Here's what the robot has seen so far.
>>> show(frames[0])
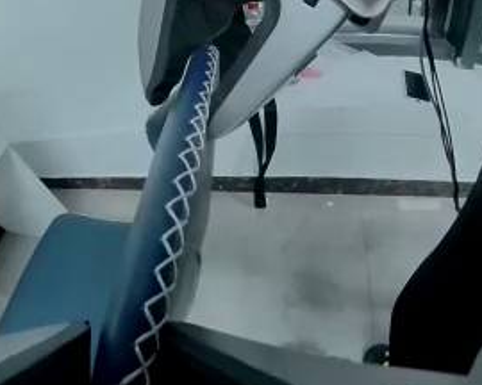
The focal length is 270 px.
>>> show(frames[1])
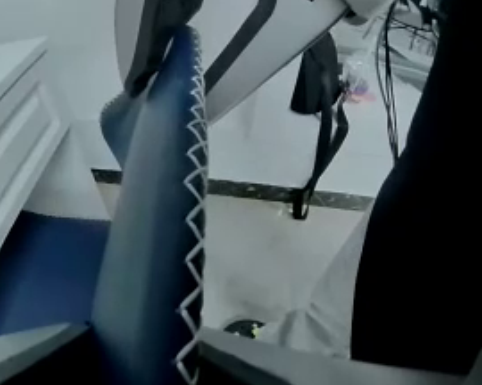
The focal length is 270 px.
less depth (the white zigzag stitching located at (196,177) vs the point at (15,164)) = the white zigzag stitching located at (196,177)
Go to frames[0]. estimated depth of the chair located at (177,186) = 0.09 metres
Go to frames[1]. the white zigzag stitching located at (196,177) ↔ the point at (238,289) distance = 0.89 metres
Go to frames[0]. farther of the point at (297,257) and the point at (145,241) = the point at (297,257)
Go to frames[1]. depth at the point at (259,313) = 0.88 metres
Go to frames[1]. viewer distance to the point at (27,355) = 0.04 metres
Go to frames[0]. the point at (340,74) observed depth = 0.84 metres
